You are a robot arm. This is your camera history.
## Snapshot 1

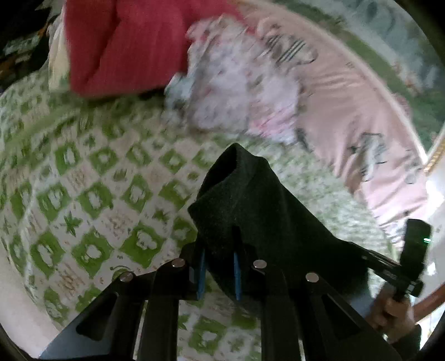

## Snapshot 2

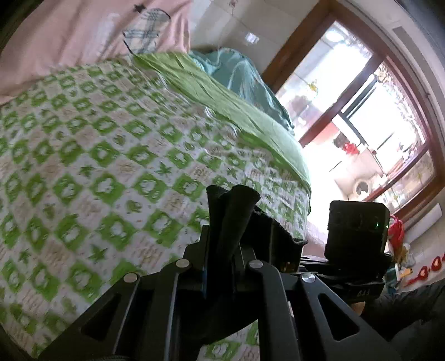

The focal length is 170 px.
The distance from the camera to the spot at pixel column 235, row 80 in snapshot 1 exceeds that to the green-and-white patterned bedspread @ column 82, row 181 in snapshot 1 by 16 cm.
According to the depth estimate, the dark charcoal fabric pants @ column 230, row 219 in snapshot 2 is 9 cm from the camera.
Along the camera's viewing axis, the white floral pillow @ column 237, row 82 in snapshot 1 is 34 cm out.
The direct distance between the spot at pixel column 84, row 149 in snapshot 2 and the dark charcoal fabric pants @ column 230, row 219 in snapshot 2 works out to 24 cm.
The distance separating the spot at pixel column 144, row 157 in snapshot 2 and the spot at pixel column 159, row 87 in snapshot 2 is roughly 22 cm.
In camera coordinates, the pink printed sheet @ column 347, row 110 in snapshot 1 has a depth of 42 cm.
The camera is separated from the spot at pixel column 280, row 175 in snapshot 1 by 42 cm.
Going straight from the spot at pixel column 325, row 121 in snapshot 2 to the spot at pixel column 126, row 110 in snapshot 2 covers 351 cm.
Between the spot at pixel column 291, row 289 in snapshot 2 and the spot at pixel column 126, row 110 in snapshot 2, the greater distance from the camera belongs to the spot at pixel column 126, row 110 in snapshot 2.
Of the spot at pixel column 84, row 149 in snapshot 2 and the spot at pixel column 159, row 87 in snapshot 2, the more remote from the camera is the spot at pixel column 159, row 87 in snapshot 2.
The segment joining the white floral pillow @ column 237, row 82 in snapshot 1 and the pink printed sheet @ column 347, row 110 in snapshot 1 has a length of 41 cm.
